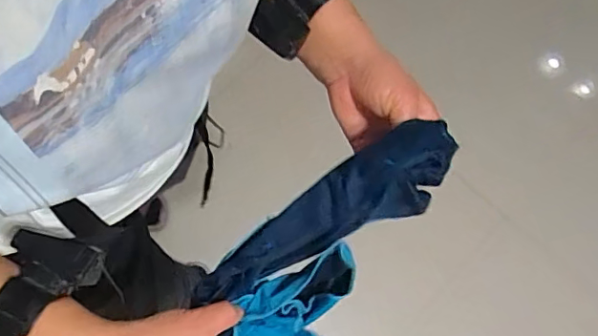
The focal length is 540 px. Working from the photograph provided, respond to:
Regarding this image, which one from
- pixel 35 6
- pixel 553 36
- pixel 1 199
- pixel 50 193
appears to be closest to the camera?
pixel 35 6

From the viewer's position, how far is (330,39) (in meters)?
0.50

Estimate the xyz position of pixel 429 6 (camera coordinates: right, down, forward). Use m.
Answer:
(0.466, -0.591, 2.090)

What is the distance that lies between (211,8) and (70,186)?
0.14m

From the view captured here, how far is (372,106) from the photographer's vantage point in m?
0.48

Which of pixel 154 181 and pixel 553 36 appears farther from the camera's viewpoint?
pixel 553 36

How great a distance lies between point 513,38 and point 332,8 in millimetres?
1717

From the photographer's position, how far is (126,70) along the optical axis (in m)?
0.30

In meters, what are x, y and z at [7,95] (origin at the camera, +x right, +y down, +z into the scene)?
(-0.138, -0.034, 0.241)

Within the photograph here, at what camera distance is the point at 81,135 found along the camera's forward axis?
0.29 meters

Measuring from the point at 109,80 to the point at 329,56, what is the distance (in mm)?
254

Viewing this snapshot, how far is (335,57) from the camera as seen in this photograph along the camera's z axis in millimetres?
501

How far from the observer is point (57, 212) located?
1.433ft

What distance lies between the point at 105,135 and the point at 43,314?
157mm

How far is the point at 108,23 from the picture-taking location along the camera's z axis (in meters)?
0.28

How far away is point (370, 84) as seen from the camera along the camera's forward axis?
48.4cm

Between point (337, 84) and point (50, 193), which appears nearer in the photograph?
point (50, 193)

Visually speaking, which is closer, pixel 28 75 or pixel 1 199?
pixel 28 75

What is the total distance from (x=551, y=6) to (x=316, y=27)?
177.2 centimetres

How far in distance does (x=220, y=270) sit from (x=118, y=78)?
230 mm

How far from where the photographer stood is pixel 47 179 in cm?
29.3

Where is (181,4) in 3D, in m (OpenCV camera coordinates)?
(-0.069, -0.096, 0.314)

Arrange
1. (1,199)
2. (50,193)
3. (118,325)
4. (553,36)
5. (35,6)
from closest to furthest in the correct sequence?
1. (35,6)
2. (1,199)
3. (50,193)
4. (118,325)
5. (553,36)
